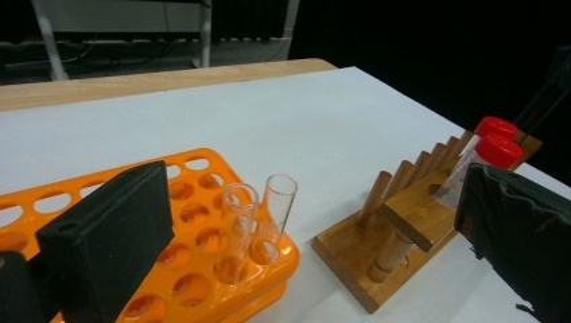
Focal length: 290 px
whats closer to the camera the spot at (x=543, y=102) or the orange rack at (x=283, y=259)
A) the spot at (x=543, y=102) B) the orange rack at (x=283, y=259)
B
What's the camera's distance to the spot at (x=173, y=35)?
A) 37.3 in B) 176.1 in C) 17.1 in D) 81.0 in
D
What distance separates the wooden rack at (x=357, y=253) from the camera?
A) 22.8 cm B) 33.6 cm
A
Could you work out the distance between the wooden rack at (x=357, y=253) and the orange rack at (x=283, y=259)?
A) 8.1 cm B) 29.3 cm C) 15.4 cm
A
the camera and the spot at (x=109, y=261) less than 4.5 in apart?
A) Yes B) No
A
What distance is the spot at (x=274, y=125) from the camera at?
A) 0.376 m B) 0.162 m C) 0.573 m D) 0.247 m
A
